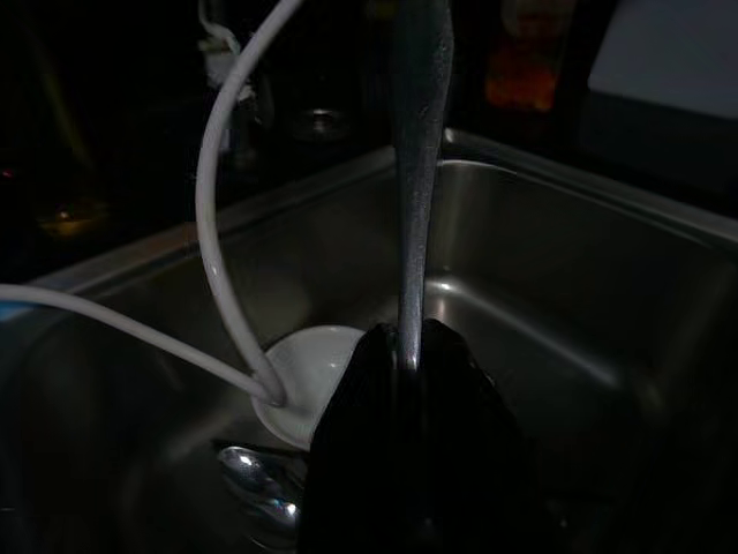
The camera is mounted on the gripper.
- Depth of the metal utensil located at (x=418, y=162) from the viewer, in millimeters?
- 95 millimeters
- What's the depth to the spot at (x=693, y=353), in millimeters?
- 367 millimeters
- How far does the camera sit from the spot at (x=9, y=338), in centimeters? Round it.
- 26 centimeters
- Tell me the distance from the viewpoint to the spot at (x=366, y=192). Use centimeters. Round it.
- 41 centimeters
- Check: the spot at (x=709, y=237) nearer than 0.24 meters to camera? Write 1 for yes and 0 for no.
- 0
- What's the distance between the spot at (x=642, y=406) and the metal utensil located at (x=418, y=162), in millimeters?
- 406 millimeters
